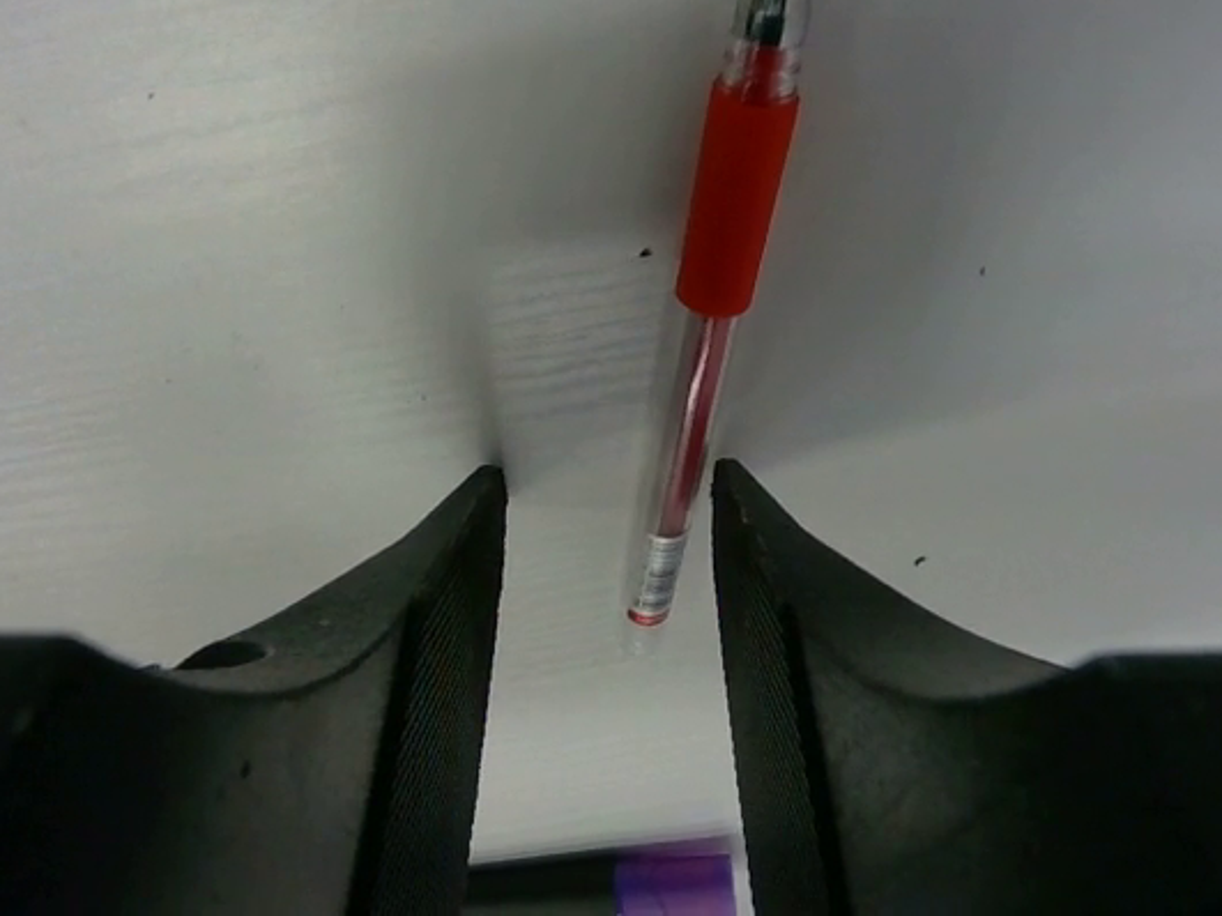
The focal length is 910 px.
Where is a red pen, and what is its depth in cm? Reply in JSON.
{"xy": [753, 93], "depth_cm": 10.4}
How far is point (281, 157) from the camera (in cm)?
11.0
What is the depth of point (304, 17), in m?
0.100
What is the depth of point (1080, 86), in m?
0.110
